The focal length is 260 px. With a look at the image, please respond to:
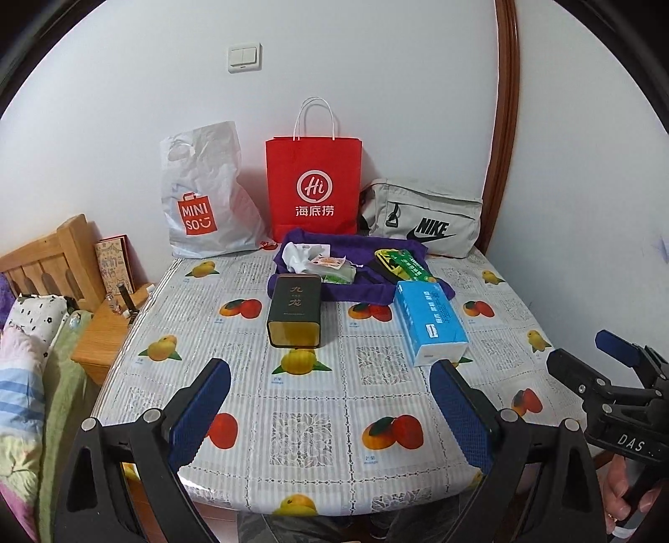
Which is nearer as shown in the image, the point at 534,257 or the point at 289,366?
the point at 289,366

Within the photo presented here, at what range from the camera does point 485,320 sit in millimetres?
469

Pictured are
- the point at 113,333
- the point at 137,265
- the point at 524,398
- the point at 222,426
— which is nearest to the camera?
the point at 222,426

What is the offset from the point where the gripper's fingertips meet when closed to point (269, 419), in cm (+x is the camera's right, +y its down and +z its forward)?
(-8.0, 13.7, 17.5)

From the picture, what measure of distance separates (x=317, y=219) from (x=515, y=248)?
2.119 feet

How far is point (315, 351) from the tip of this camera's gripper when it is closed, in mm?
284

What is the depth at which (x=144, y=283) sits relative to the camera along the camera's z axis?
0.799m

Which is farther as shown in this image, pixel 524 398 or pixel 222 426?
pixel 524 398

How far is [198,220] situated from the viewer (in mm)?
513

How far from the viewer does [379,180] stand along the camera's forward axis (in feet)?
2.022

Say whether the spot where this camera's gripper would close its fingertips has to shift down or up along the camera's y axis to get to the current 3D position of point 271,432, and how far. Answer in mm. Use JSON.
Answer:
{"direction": "down", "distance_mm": 149}

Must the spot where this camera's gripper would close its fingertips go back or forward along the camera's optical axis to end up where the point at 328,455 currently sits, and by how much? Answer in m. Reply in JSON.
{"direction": "forward", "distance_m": 0.140}

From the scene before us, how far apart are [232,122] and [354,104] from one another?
0.338 m

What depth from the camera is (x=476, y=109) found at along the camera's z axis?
57.2cm

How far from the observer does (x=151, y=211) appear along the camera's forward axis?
657 millimetres

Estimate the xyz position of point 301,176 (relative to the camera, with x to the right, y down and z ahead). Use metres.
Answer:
(-0.068, -0.273, 0.570)

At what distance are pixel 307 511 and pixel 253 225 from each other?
1.963 ft

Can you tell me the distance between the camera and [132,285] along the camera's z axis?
73.5 cm

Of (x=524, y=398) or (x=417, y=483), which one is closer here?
(x=417, y=483)

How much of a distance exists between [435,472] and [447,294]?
0.369 metres

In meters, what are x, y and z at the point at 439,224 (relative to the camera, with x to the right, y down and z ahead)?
(0.291, -0.176, 0.624)

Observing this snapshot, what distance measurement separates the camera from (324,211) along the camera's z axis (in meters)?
0.632

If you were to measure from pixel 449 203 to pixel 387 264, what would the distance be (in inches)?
10.77

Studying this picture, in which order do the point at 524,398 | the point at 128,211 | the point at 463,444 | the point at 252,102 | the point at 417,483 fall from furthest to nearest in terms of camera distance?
the point at 128,211 > the point at 252,102 > the point at 524,398 > the point at 417,483 > the point at 463,444

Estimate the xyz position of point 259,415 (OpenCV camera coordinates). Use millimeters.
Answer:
(-95, 169, 309)

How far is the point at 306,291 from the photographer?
1.389 ft

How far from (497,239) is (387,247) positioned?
472 millimetres
